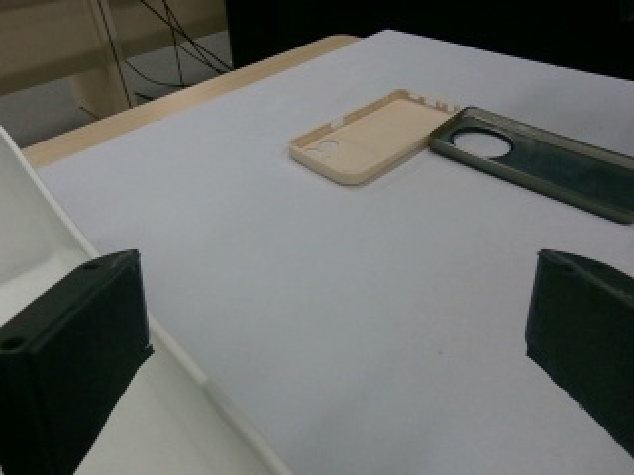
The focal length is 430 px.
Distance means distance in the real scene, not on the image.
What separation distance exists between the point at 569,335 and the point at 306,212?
24.5cm

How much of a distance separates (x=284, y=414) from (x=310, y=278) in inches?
3.53

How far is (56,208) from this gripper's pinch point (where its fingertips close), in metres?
0.122

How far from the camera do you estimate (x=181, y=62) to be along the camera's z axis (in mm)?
2196

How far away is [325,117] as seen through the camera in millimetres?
436

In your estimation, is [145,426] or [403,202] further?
[403,202]

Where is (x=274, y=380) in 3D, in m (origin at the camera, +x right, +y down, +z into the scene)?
(-0.022, 0.073, 0.216)

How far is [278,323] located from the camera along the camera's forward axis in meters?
0.243

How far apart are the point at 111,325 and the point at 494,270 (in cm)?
24.8

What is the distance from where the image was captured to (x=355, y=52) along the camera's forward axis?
57.9cm

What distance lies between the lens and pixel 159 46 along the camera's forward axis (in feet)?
5.422

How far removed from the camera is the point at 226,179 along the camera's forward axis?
1.167 feet

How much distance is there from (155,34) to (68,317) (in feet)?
6.037

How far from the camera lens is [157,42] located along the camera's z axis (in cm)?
164.3

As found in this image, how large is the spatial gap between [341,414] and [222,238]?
5.84 inches

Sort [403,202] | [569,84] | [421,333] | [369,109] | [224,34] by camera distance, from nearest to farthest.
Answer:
1. [421,333]
2. [403,202]
3. [369,109]
4. [569,84]
5. [224,34]

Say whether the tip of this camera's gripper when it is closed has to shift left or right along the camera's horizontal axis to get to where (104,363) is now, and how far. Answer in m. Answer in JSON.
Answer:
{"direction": "left", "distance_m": 0.043}

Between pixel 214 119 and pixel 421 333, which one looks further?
pixel 214 119

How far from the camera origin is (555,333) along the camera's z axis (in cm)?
8.8

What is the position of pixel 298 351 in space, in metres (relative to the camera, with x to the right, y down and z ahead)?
(-0.010, 0.061, 0.229)

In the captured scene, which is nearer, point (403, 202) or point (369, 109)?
point (403, 202)

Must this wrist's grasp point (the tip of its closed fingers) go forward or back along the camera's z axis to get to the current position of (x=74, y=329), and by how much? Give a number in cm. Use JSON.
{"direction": "back", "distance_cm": 4.9}

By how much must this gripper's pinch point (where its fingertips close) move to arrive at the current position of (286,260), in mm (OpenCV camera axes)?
(-26, 7, 168)

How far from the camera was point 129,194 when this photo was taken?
33.9 cm

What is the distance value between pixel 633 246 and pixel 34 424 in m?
0.342

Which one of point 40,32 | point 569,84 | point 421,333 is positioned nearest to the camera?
point 421,333

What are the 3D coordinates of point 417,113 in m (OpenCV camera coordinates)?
(0.100, -0.125, 0.436)
